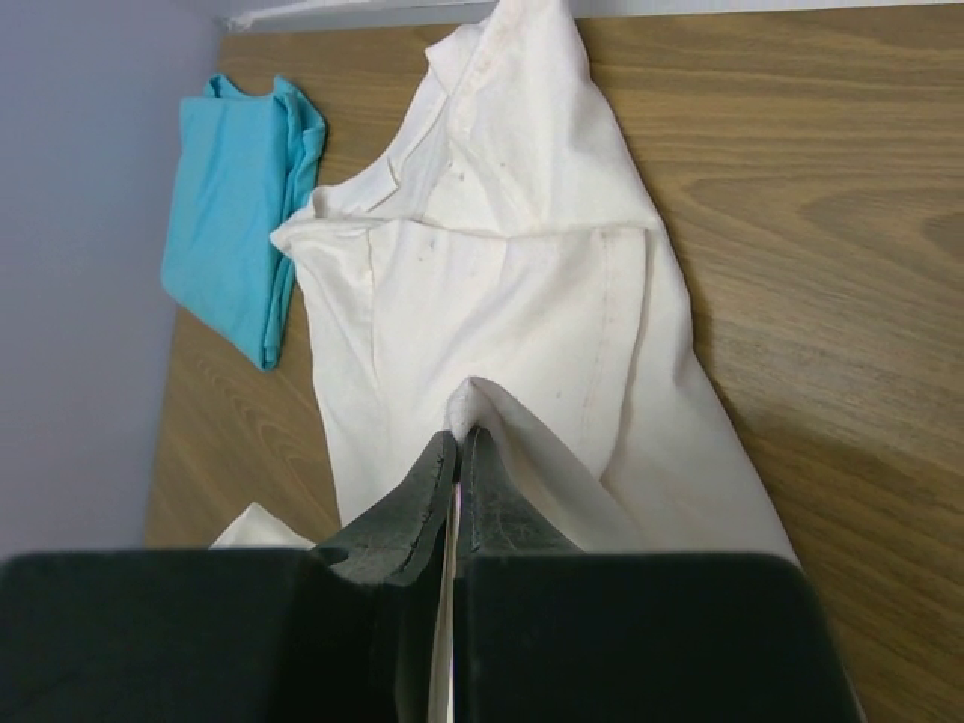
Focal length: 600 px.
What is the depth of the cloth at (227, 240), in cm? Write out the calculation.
Actual span: about 19.4 cm
Endpoints: (210, 325), (258, 98)
Apparent span = sqrt((258 - 210)^2 + (325 - 98)^2) = 232 px
Depth = focal length * actual span / apparent span = 600 * 19.4 / 232 = 50.2 cm
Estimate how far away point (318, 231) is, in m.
0.383
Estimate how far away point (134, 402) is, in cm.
71.2
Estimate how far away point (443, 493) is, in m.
0.100
